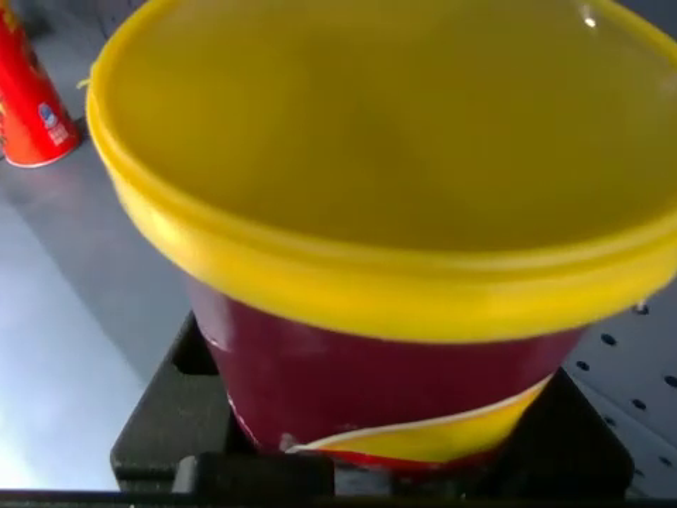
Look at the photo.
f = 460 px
Looking from the camera, how much further away is the surface at 23,271 than the surface at 9,424 in inches? Tell me briefly. -> I'd say 2.7in.
Work out which of the surface at 129,366 and the surface at 23,246 is closer to the camera. Tell me briefly. -> The surface at 129,366 is closest.
Can you tell how far the surface at 102,234 is from the camera in inches? Tell me briefly. -> 14.1in or so.
Is the surface at 639,378 more in the foreground than the surface at 75,95? Reply YES or NO. -> YES
Report the point-to-point distance between the surface at 23,246 and the surface at 129,366. (Unit: inches) Tell me briefly. -> Looks like 5.9in.
Based on this photo, what's the distance between the surface at 102,234 and the surface at 75,95 in inches? Tell me briefly. -> approx 8.3in
